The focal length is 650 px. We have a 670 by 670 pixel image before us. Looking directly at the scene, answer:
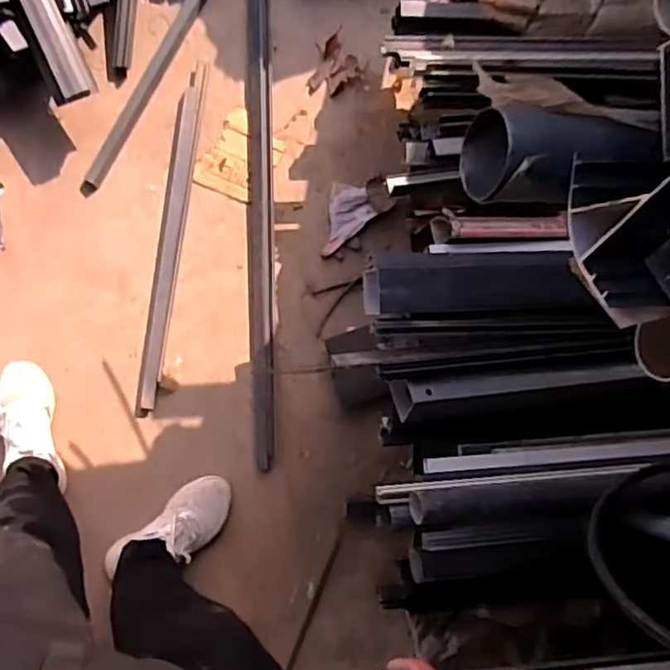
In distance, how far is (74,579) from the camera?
0.836 metres

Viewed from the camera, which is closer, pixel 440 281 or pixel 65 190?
pixel 440 281

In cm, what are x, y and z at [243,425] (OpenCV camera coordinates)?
(-20.4, 19.3, 135.7)

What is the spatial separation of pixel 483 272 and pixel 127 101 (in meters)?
0.781

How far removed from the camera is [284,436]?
1.392 meters

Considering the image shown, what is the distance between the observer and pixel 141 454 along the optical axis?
129.2cm

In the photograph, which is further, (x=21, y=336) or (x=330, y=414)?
(x=330, y=414)

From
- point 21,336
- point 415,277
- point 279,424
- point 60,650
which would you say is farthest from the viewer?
point 279,424

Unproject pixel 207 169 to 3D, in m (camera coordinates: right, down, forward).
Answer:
(-0.275, -0.343, 1.331)

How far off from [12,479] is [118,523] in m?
0.276

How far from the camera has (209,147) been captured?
133.2cm

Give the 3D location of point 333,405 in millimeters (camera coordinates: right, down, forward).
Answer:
(-15, 153, 1406)

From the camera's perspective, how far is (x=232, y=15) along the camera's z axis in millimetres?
1362

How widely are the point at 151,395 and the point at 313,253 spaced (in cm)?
45.3

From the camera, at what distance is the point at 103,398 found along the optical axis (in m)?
1.280

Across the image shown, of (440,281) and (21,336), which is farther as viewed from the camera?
(21,336)

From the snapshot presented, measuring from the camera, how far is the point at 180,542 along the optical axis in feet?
4.050

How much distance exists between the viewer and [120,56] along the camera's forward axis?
4.205 feet

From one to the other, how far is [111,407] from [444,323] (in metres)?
0.679

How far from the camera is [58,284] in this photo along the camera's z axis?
1.249 m

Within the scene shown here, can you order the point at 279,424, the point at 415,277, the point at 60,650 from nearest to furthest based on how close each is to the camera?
the point at 60,650, the point at 415,277, the point at 279,424

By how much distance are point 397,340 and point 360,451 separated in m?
0.384

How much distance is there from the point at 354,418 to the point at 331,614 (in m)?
0.422
